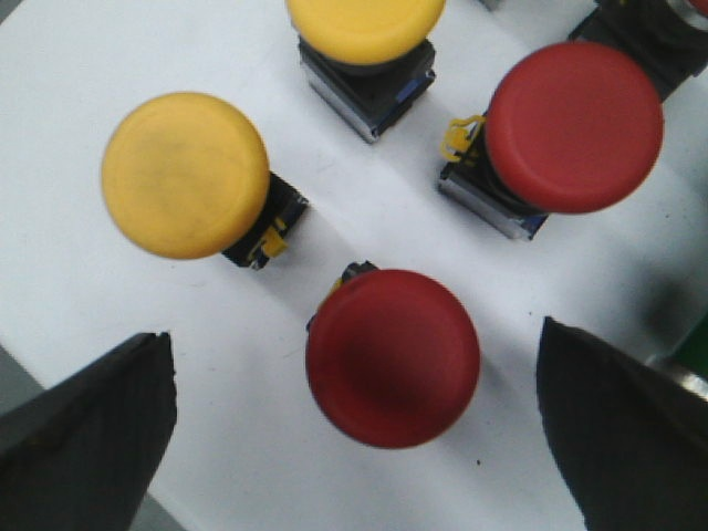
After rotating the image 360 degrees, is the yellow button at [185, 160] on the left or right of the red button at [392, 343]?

Left.

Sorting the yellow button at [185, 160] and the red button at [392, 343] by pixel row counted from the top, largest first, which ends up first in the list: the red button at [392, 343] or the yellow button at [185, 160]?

The red button.

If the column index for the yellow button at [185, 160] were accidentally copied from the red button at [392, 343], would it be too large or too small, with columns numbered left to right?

Too large.

